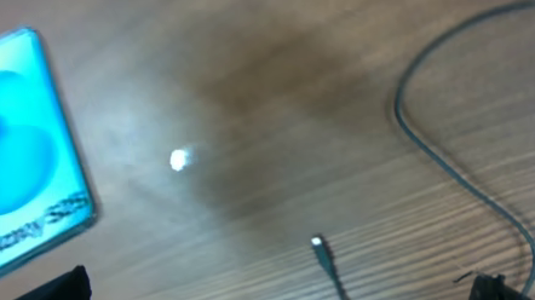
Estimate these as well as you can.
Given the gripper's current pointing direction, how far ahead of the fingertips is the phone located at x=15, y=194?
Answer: Close to 0.089 metres.
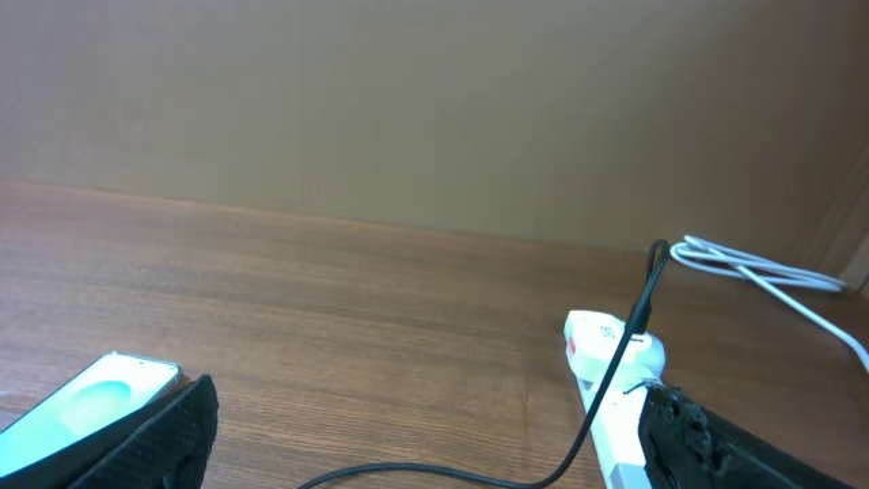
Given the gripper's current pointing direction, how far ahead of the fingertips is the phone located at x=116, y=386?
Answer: Close to 0.170 metres.
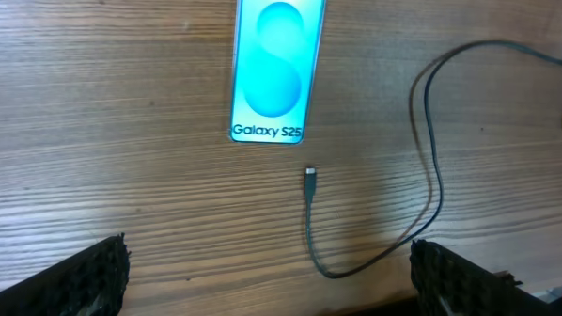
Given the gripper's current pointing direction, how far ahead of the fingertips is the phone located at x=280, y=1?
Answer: Close to 0.197 metres.
